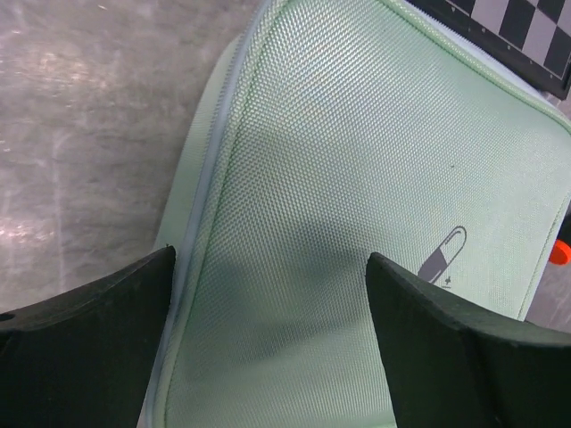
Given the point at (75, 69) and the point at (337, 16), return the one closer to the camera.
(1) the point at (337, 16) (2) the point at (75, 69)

1

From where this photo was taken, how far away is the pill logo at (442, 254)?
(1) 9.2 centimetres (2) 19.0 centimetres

2

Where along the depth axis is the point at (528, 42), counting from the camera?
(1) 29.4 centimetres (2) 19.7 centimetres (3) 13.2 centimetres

1

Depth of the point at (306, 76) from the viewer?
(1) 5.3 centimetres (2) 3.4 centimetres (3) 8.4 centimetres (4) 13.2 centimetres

4

